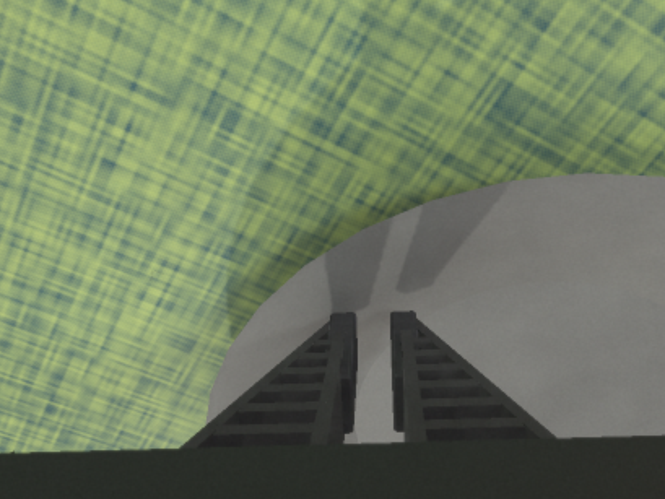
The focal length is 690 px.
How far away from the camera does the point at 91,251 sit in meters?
0.182

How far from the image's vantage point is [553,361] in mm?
192

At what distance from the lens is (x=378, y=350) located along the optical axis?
0.191 m

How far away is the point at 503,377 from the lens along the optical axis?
7.75 inches

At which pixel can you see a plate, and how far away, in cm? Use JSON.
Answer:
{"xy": [613, 317], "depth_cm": 18.1}

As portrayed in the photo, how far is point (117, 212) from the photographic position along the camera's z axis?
17.5 centimetres

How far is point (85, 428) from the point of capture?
0.224 meters

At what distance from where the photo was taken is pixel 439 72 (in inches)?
5.81
